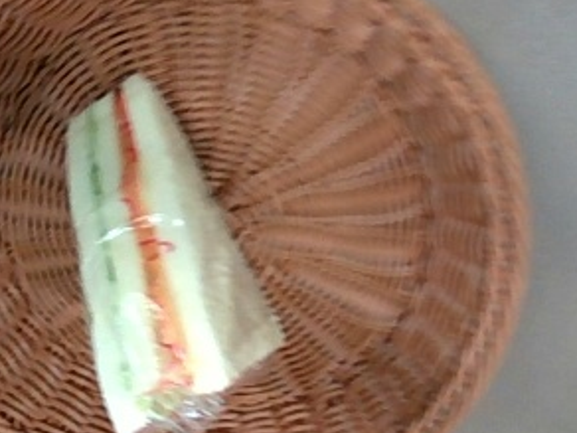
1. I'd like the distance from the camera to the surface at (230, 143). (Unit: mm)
approximately 361 millimetres
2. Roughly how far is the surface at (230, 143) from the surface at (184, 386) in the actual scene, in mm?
approximately 125 millimetres
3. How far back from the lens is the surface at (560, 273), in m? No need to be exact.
approximately 0.39 metres
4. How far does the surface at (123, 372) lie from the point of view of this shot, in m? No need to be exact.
approximately 0.29 metres
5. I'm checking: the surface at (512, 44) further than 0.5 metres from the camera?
no
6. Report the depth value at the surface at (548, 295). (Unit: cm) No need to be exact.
approximately 39 centimetres
